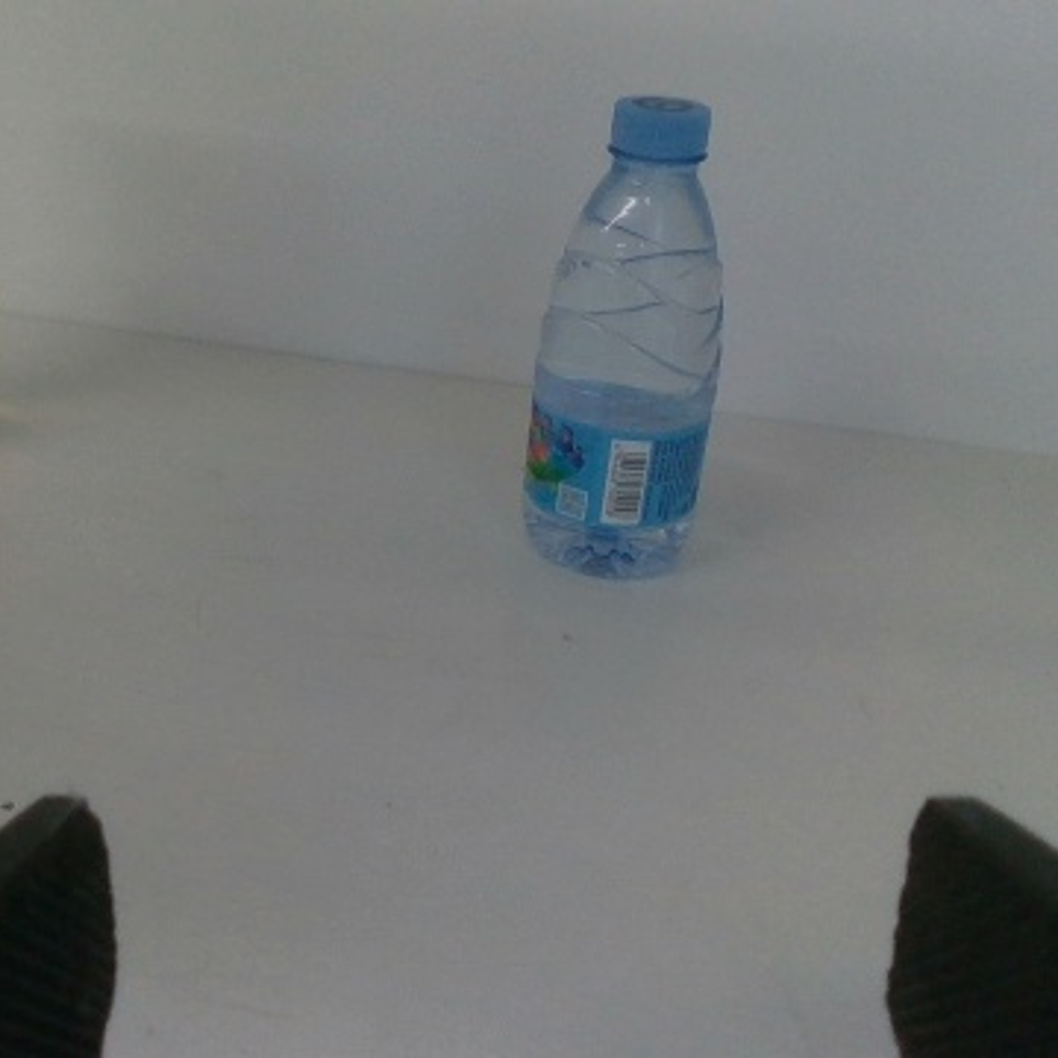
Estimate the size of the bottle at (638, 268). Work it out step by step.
Actual span ≈ 16.7 cm
Edges: (601, 573), (660, 98)
Apparent span = √((660 - 601)² + (573 - 98)²) = 479 px
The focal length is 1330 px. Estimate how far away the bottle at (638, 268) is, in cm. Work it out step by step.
Depth = focal length · actual span / apparent span = 1330 · 16.7 / 479 = 46.4 cm
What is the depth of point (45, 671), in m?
0.421
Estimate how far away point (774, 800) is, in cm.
39.3
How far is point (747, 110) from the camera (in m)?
0.576
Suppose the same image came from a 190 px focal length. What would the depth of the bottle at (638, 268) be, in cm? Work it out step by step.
Depth = focal length · actual span / apparent span = 190 · 16.7 / 479 = 6.6 cm
